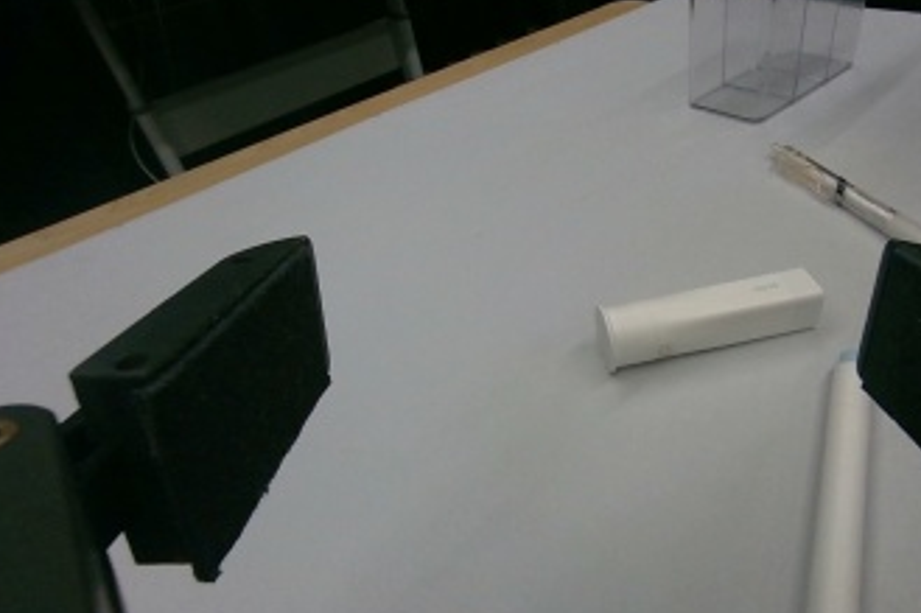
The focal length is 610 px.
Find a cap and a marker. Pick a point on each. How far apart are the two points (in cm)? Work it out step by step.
Cap: at (712, 320), depth ≈ 23.9 cm
Marker: at (835, 505), depth ≈ 18.2 cm
Gap across the image ≈ 5.7 cm
Depth gap = 23.9 - 18.2 = 5.7 cm
Straight-line distance = √(gap across the image² + depth gap²) = √(5.7² + 5.7²) = 8.1 cm
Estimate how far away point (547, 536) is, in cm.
19.7
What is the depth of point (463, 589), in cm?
18.7
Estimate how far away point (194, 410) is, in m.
0.063
